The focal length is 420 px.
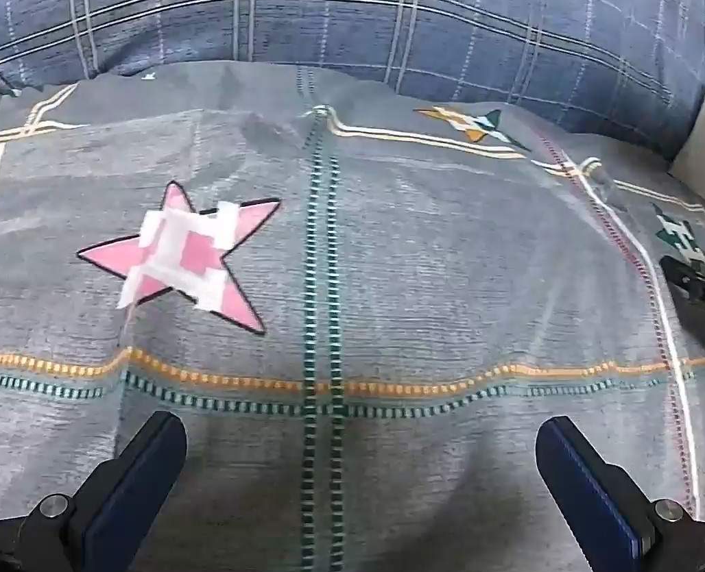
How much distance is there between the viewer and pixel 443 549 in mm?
119

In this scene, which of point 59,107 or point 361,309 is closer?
point 361,309

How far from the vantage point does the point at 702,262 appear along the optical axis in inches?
12.50

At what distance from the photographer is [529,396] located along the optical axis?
0.166 m

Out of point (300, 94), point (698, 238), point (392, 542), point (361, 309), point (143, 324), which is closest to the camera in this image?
point (392, 542)

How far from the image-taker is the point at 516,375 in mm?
172

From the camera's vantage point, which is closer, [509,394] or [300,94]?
[509,394]

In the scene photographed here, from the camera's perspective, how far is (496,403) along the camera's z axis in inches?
6.31

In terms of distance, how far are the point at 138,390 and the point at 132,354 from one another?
1.4 cm

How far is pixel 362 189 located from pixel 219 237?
0.289 feet

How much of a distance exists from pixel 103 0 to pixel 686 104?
2.604 feet

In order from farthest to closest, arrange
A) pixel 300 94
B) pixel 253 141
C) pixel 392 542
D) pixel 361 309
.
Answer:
pixel 300 94
pixel 253 141
pixel 361 309
pixel 392 542

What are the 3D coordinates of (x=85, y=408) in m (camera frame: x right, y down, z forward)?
(-0.091, 0.040, 0.119)

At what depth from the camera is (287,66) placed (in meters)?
0.341

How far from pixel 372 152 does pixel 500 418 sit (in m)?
0.179

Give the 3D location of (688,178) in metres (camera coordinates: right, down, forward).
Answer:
(0.529, -0.179, 0.499)

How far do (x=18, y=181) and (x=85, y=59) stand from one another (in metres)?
0.219

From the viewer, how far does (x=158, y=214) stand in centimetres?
18.2

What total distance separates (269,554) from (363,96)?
319 millimetres

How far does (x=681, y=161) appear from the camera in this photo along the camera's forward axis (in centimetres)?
50.9

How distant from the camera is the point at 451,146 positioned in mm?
296

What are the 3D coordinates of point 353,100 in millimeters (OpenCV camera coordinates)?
(0, -145, 309)

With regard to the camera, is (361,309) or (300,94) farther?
(300,94)
